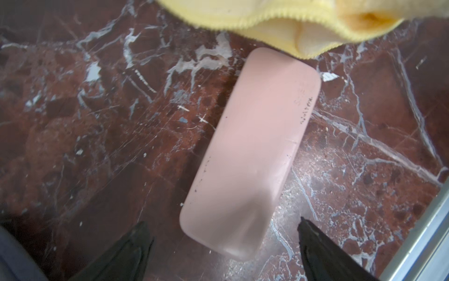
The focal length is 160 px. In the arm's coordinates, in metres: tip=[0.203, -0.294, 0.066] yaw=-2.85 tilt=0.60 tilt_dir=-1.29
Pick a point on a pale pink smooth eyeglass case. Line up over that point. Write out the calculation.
Pale pink smooth eyeglass case: at (236, 189)
Spot straight below the gripper: (223, 213)
Gap right in the picture ≈ 0.009 m
Gap up in the picture ≈ 0.017 m
Picture right, in the arm's axes = (cos(yaw), sin(yaw)) = (cos(-2.85), sin(-2.85)) = (-0.958, -0.287)
Picture up, in the arm's axes = (-sin(yaw), cos(yaw)) = (0.287, -0.958)
Move = gap right · picture right + gap up · picture up = 0.009 · (-0.958, -0.287) + 0.017 · (0.287, -0.958) = (-0.004, -0.019) m
New position = tip + move = (0.203, -0.294) + (-0.004, -0.019) = (0.199, -0.313) m
Distance to move = √((-0.004)² + (-0.019)²) = 0.019 m
Already lined up (within 0.02 m)? 0.019 < 0.02, so yes
